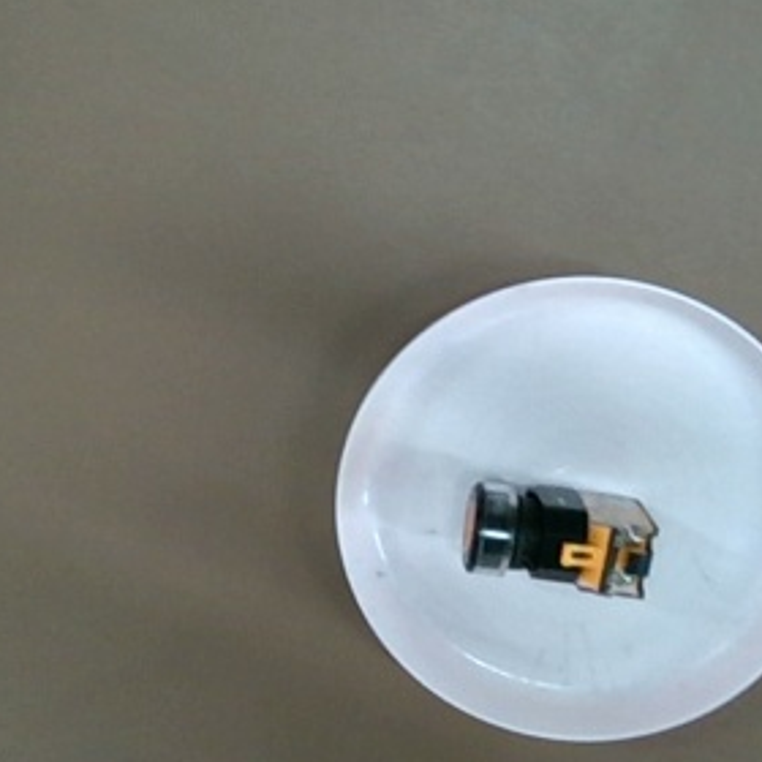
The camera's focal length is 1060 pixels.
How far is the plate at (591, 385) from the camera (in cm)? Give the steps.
True span ≈ 18.4 cm
Edges: (586, 278), (586, 738)
Span in pixels = 738 − 278 = 460 px
Depth = focal length × true span ÷ span in pixels = 1060 × 18.4 ÷ 460 = 42.4 cm
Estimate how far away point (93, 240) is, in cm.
42.8
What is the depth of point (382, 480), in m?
0.42
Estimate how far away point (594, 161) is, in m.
0.39
